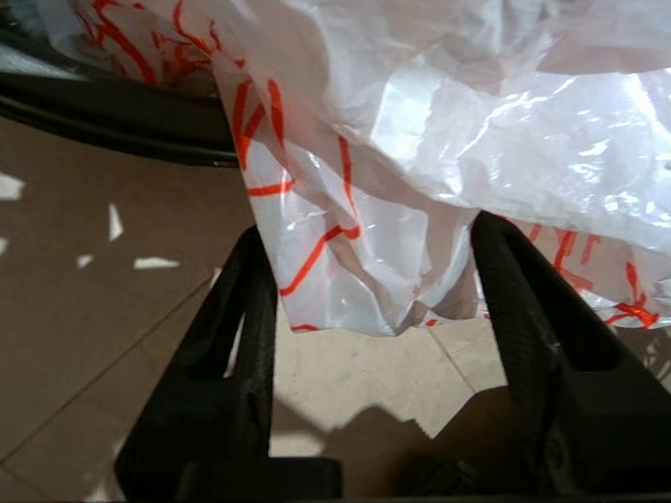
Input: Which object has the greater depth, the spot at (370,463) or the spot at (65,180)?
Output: spot at (370,463)
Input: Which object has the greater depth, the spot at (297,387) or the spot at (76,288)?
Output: spot at (297,387)
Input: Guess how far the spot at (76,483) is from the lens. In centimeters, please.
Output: 34.3
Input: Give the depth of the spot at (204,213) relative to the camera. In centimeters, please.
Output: 35.6
